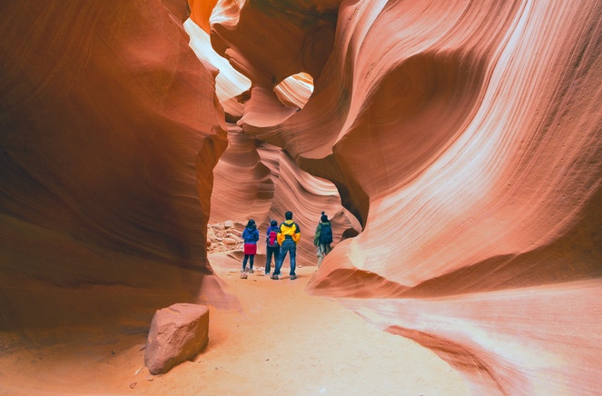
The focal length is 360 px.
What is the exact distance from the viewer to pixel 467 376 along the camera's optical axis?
2786mm

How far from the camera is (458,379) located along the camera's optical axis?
2.77 metres

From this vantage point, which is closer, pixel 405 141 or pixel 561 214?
pixel 561 214

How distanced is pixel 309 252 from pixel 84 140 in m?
10.4

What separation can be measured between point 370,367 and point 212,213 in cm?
1212

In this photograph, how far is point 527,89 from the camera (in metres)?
3.64

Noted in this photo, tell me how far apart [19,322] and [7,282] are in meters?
0.38

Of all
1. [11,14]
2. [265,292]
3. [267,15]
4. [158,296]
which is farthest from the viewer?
[267,15]

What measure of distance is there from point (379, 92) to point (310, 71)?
482cm

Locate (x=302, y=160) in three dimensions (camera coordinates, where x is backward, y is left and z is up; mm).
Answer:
(-9610, -50, 997)

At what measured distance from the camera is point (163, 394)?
2588 millimetres

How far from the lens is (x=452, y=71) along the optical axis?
17.3 feet

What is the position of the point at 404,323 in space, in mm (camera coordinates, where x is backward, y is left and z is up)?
(-3844, -1094, -1328)

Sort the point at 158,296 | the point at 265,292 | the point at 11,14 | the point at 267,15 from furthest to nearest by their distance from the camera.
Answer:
1. the point at 267,15
2. the point at 265,292
3. the point at 158,296
4. the point at 11,14

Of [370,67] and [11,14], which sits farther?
[370,67]

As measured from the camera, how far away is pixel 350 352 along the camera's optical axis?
3270 millimetres

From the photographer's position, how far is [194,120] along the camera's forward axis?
4.70 m

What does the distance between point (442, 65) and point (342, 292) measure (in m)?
3.69

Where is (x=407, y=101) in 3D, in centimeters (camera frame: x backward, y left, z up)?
(-605, -178, 162)

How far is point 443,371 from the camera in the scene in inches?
114

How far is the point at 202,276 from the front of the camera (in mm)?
4942

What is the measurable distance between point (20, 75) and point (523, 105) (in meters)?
4.83

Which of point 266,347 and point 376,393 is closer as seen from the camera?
point 376,393
